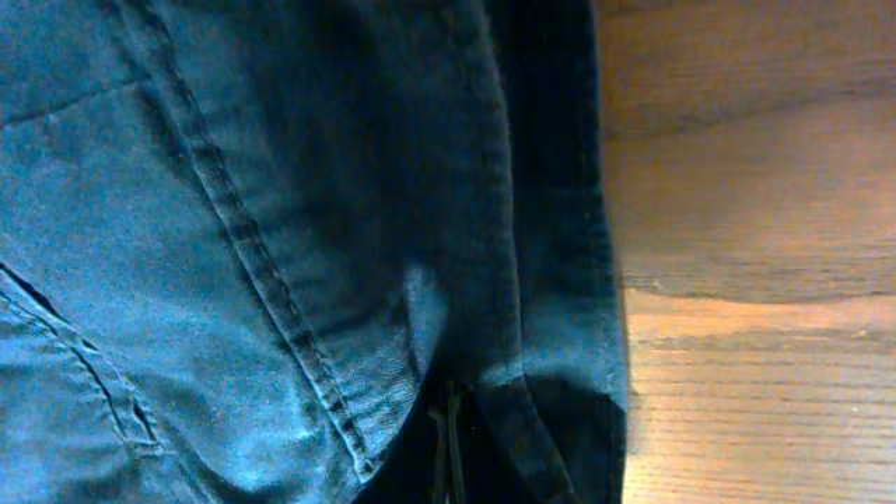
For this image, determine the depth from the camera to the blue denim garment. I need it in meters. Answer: 0.090 m
